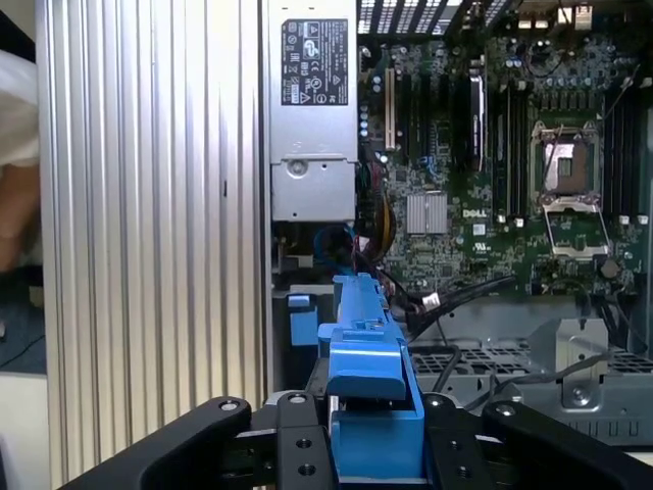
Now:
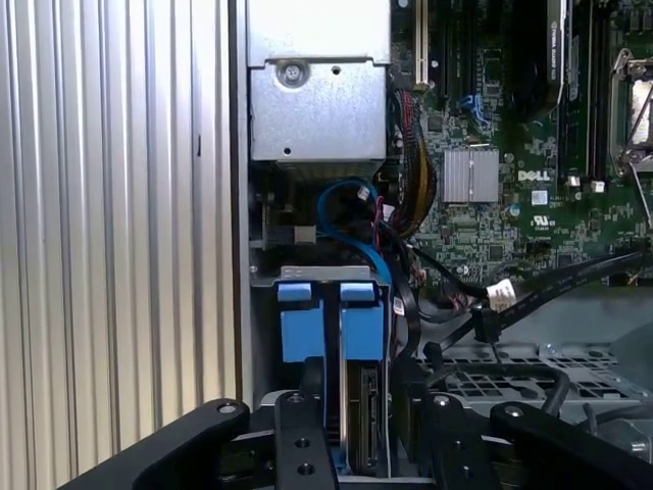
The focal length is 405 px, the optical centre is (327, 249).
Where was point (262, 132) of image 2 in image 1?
[279, 203]
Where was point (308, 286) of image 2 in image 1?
[307, 297]
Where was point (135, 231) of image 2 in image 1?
[177, 254]
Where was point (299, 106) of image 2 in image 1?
[302, 187]
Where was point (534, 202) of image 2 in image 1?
[475, 233]
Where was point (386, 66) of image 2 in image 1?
[355, 163]
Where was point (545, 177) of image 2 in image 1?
[483, 214]
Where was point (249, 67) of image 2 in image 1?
[271, 164]
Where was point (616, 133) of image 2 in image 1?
[534, 182]
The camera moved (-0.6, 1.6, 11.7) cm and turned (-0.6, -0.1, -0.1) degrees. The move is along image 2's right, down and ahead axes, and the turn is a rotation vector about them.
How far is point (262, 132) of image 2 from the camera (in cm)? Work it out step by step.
In image 1: (279, 203)
Lens distortion: small
Without the rotation = (279, 203) rotated by (0.6, 0.1, 0.1) degrees = (280, 199)
Parallax in y = 199 - 132 = 67 px
Pixels from centre = 199 - 249 = -50 px
Depth = (focal length * move down - pixels from centre * move ahead) / parallax = (405 * 1.6 - (-50) * 11.7) / 67 = (648 - (-585)) / 67 = 1233 / 67 = 18.4 cm
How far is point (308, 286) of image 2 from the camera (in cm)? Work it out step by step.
In image 1: (307, 297)
Lens distortion: small
Without the rotation = (307, 297) rotated by (0.6, 0.1, 0.1) degrees = (308, 293)
Parallax in y = 293 - 286 = 7 px, too small to triangulate
Depth by eye: about 19.9 cm
